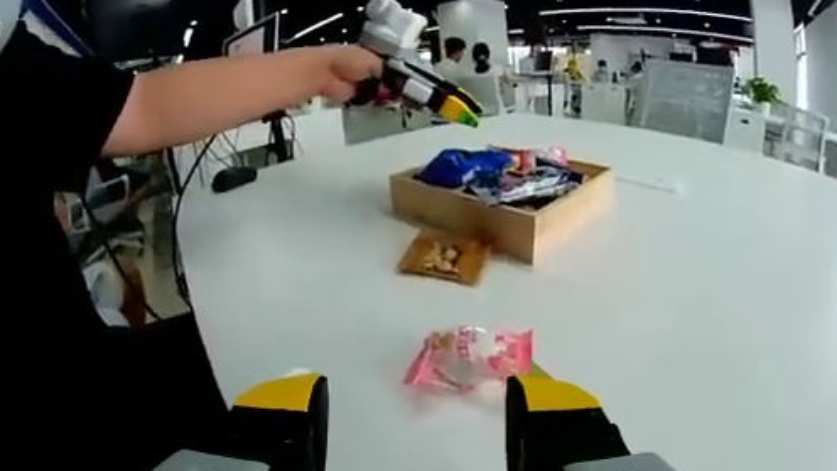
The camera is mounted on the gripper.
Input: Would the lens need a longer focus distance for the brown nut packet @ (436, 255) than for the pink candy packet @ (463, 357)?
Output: yes
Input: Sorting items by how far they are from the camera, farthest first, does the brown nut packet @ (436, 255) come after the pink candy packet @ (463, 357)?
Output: no
